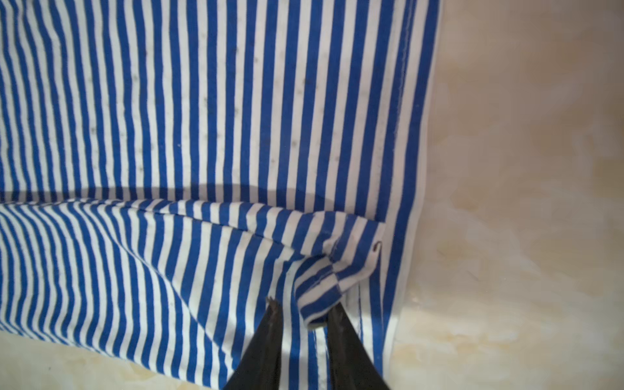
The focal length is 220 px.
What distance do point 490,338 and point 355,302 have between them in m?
0.062

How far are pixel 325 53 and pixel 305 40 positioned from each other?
0.010 metres

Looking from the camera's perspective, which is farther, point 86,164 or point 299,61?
point 86,164

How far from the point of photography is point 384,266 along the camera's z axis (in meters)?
0.098

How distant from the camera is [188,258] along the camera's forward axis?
0.115 m

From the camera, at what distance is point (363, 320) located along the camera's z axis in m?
0.103

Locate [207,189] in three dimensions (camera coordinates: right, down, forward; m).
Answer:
(-0.048, 0.002, 0.109)

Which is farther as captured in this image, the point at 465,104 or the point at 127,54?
the point at 127,54

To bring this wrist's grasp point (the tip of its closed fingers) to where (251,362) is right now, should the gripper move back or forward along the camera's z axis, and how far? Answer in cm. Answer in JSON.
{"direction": "back", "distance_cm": 3.2}

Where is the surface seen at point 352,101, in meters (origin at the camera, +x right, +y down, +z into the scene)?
(0.020, -0.033, 0.091)

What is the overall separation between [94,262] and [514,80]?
22.2 centimetres

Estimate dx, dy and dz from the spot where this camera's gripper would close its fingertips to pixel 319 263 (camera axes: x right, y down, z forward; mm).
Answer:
(8, -19, 3)

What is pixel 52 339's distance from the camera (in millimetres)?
144

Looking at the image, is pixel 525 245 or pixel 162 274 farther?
pixel 162 274

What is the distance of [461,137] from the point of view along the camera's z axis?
0.287 feet

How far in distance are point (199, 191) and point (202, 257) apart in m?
0.033

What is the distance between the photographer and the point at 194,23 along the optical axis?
0.319ft

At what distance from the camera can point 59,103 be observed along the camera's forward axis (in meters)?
0.117

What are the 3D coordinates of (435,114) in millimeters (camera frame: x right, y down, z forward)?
(53, -27, 88)

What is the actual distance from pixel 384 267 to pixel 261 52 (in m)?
0.104

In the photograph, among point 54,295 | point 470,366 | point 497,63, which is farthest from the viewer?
point 54,295

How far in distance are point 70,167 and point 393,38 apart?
0.576ft

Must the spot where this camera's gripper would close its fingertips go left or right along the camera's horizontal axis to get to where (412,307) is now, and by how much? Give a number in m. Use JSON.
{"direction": "right", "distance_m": 0.052}

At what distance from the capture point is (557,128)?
81 mm

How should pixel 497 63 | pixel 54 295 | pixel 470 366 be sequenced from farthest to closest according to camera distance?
1. pixel 54 295
2. pixel 470 366
3. pixel 497 63

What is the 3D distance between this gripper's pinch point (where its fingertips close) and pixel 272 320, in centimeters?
1.9

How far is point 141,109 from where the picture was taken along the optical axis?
10.9 centimetres
